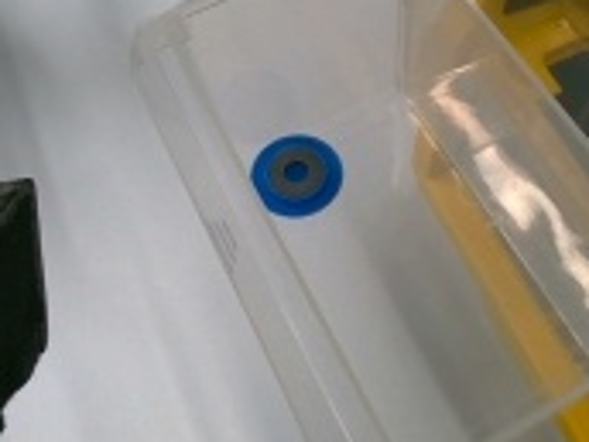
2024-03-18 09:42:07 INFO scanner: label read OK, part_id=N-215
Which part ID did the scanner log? The scanner logged part ID N-215.
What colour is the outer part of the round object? Blue
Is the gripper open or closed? It's not possible to tell, because only a dark shape at the left edge is in view.
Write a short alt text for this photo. A small round object with a ring on top sits in a clear plastic bin on a pale surface.
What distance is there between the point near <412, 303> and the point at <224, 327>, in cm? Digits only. 8.8
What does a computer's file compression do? It encodes data so that a file takes up less storage space.
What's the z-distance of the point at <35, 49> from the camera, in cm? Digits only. 41.8
